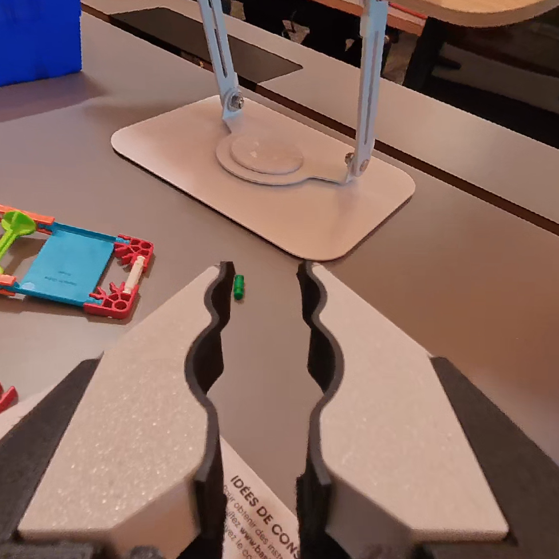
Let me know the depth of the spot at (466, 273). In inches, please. 13.0 in
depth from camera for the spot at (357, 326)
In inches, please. 4.1 in
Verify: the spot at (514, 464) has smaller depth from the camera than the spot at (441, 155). Yes
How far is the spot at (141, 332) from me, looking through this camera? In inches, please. 3.9 in
